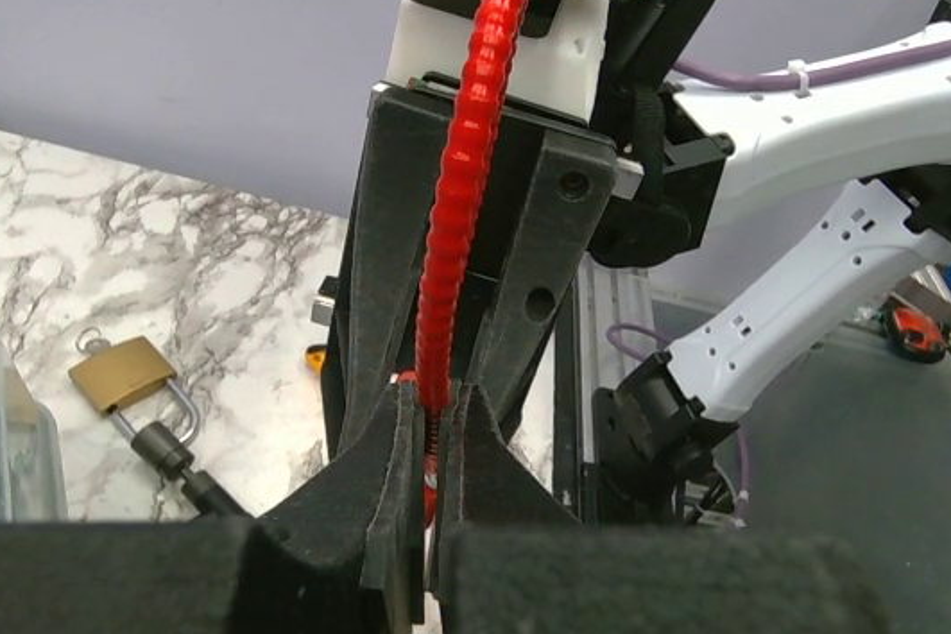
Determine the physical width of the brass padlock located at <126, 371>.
around 2.6 in
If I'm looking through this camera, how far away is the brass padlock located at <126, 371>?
around 22.6 in
